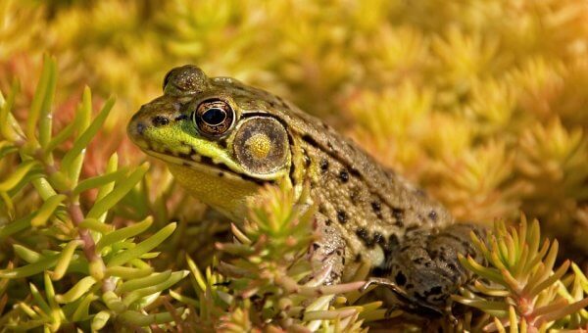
Q1. camera to the spot at (235,48) distance pls
Report lengths in mm. Number only.
A1. 245

Q2. Camera-to-frog seen at (313,156) range? Report lengths in mm. Number only.
A2. 214

Q3. What is the Euclidean distance between the spot at (532,192) and the frog seen at (313,156)? Report lengths in mm. Number only.
A3. 49

Q4. Compute the depth of the spot at (485,97) in camera coordinates. Report lengths in mm. Number only.
A4. 232

Q5. What is the direct line distance between the spot at (263,161) and the spot at (235,48)? Report lengths in mm. Number only.
A5. 47

Q6. How far is the spot at (263,161) from where the picture was taken? Report lengths in mm. Number only.
A6. 208

Q7. distance from camera to the spot at (532,192)? Report lengths in mm. Number only.
A7. 216

